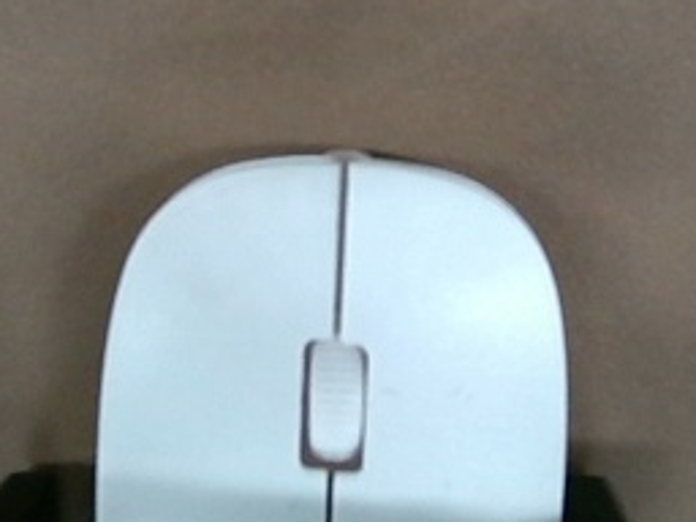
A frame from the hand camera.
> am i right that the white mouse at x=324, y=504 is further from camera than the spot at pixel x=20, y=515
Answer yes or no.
No.
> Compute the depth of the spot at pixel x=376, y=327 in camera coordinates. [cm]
Roughly 12.0 cm.
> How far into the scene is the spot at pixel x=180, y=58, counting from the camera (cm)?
Approximately 12.9 cm.
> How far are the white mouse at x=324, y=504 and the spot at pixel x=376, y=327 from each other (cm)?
Close to 2.2 cm.
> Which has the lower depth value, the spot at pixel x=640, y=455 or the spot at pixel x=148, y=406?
The spot at pixel x=148, y=406 is in front.
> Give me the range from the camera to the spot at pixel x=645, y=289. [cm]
Somewhere near 13.9 cm.
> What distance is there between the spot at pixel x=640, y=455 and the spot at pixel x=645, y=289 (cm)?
The distance is about 2.4 cm.
